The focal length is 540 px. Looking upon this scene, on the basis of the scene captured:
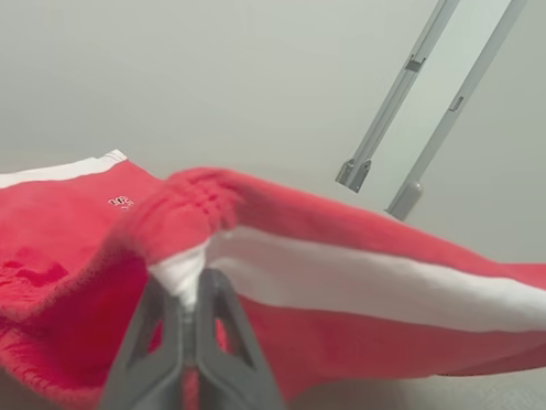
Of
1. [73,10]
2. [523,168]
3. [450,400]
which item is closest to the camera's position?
[450,400]

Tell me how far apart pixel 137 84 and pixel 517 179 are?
74.5 centimetres

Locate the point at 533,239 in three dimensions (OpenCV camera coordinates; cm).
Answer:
(48.1, 6.4, 109.5)

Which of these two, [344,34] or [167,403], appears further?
[344,34]

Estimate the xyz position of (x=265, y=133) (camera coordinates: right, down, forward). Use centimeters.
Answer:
(-1.8, -14.2, 108.9)

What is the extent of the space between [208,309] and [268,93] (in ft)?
3.14

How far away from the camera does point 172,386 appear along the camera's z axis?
0.07 metres

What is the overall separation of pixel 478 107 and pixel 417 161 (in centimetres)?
16.8

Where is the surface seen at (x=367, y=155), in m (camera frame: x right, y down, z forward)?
(0.213, -0.117, 1.324)

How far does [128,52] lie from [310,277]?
71.5 centimetres

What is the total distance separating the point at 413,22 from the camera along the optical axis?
1.19m

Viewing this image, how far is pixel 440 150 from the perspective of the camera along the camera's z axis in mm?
1219

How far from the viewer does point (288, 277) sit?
132 mm

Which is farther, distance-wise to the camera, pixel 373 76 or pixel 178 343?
pixel 373 76

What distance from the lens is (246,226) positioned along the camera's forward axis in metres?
0.12

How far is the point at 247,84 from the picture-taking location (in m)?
0.97

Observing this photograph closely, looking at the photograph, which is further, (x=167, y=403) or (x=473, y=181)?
(x=473, y=181)

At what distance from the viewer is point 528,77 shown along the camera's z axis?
1.10 metres

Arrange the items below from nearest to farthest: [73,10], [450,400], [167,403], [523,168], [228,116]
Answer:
[167,403], [450,400], [73,10], [228,116], [523,168]

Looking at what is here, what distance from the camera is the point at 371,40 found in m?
1.13

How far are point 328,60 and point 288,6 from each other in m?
0.18

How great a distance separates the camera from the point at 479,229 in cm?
116.7

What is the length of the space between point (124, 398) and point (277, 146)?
108.1cm
